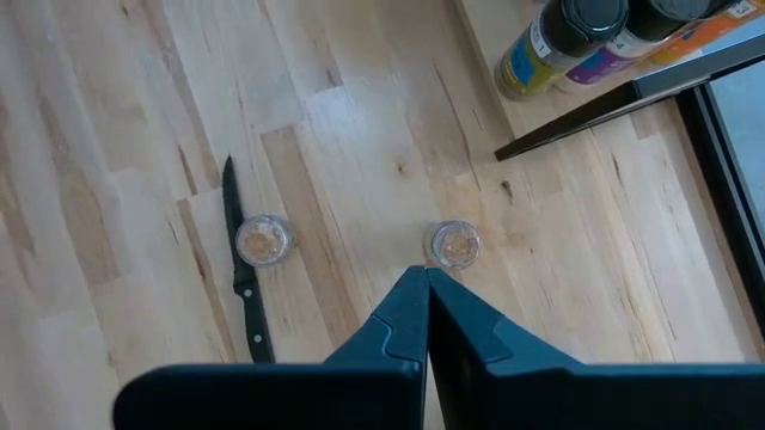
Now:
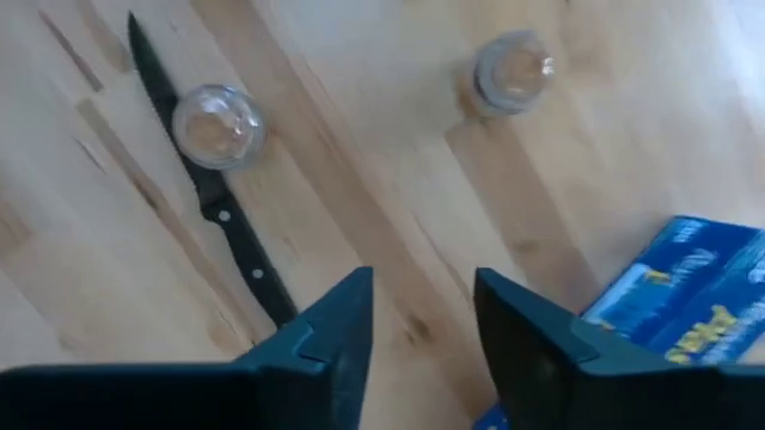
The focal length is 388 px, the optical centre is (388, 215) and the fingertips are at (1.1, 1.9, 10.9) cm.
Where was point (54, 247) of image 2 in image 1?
[128, 288]
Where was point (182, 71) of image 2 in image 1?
[250, 197]
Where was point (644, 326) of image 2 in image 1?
out of view
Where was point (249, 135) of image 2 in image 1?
[280, 250]
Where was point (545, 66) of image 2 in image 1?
[474, 246]
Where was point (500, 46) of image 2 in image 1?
[447, 228]
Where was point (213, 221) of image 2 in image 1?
[239, 295]
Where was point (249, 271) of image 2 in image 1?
[252, 335]
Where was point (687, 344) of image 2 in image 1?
out of view
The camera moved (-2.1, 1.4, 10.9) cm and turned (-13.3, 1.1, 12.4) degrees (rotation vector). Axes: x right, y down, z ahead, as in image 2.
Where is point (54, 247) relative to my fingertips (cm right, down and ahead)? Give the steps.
Same point in image 1: (128, 288)
Lens distortion: small
Without the rotation = (128, 288) rotated by (13.3, -1.1, -12.4) degrees = (138, 252)
Shift in x = 138 − 54 = 84 px
Pixels from centre = 138 − 388 = -250 px
Depth = (focal length × move right − pixels from centre × move ahead) / shift = (388 × (-2.1) − (-250) × 10.9) / 84 = (-814.8 − (-2725)) / 84 = 1910.2 / 84 = 22.7 cm
Right of the camera ≈ -19.9 cm
Down from the camera ≈ 1.9 cm
From the fingertips = (right, down, depth) − fingertips = (-19.9, 1.9, 22.7) − (1.1, 1.9, 10.9) = (-21.0, 0.0, 11.8) cm
Would the fingertips close on that exact spot? no
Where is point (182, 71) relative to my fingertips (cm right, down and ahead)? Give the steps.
Same point in image 1: (250, 197)
Lens distortion: small
Without the rotation = (250, 197) rotated by (13.3, -1.1, -12.4) degrees = (227, 137)
Shift in y = 137 − 71 = 66 px
Pixels from centre = 137 − 215 = -78 px
Depth = (focal length × move down − pixels from centre × move ahead) / shift = (388 × 1.4 − (-78) × 10.9) / 66 = (543.2 − (-850.2)) / 66 = 1393.4 / 66 = 21.1 cm
Right of the camera ≈ -11.4 cm
Down from the camera ≈ -7.9 cm
From the fingertips = (right, down, depth) − fingertips = (-11.4, -7.9, 21.1) − (1.1, 1.9, 10.9) = (-12.5, -9.8, 10.2) cm
Would the fingertips close on that exact spot? no
